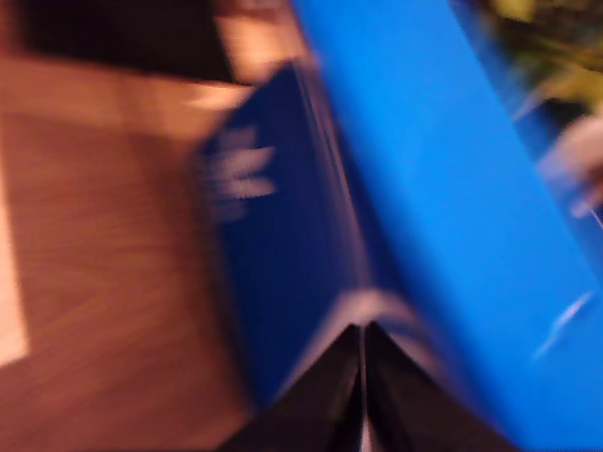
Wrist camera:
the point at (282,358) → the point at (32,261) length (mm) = 147
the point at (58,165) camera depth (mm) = 359
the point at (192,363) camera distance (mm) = 348
